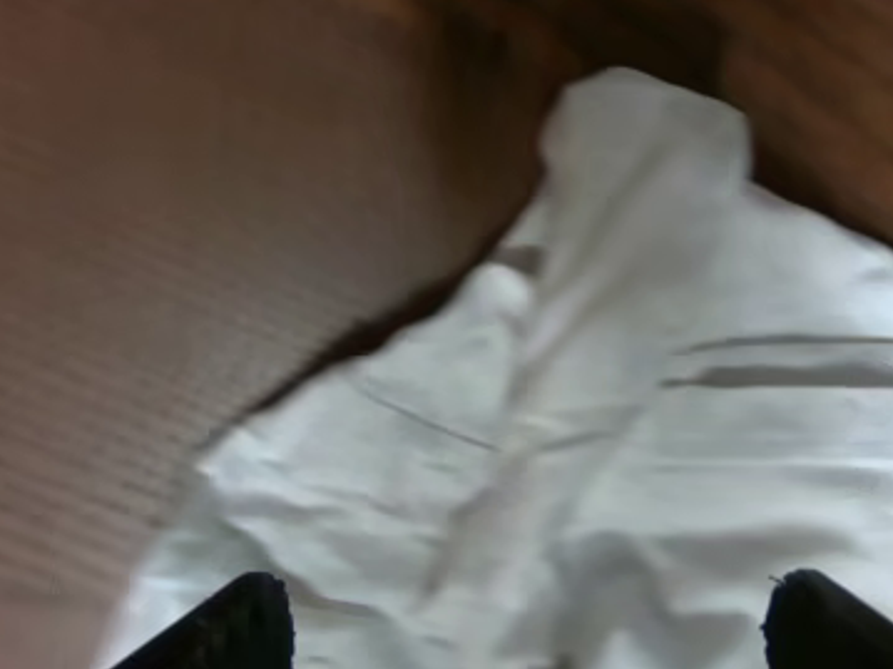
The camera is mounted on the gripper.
whats the distance to the white fabric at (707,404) from the gripper fingers
Report lengths in metres.
~0.140 metres.
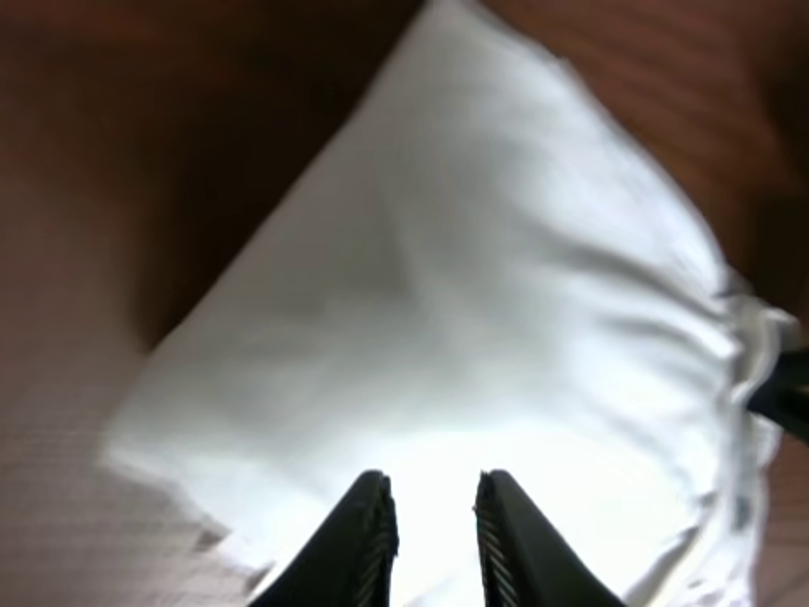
whats the distance to the white fabric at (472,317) from the gripper fingers
Report lengths in metres.
~0.103 metres.
